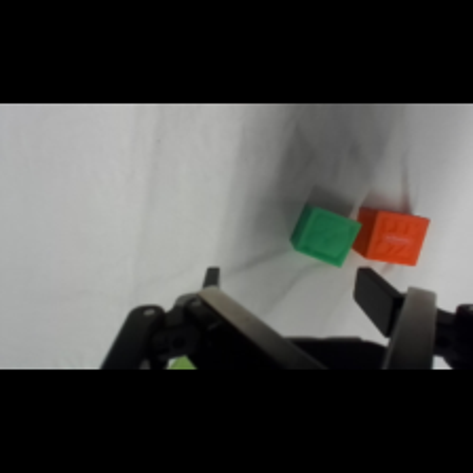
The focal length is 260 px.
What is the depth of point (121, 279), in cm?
37.3
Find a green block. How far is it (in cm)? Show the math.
Position in the image: (328, 237)
Endpoints: (299, 225), (352, 246)
Size in pixels = sqrt((352 - 299)^2 + (246 - 225)^2) = 57 px
Actual size: about 6.6 cm
Depth = focal length * actual size / size in pixels = 260 * 6.6 / 57 = 30.1 cm
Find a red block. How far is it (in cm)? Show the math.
Position in the image: (387, 237)
Endpoints: (387, 260), (395, 214)
Size in pixels = sqrt((395 - 387)^2 + (260 - 214)^2) = 47 px
Actual size: about 5.2 cm
Depth = focal length * actual size / size in pixels = 260 * 5.2 / 47 = 28.8 cm
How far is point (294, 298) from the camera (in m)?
0.358
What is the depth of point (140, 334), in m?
0.089
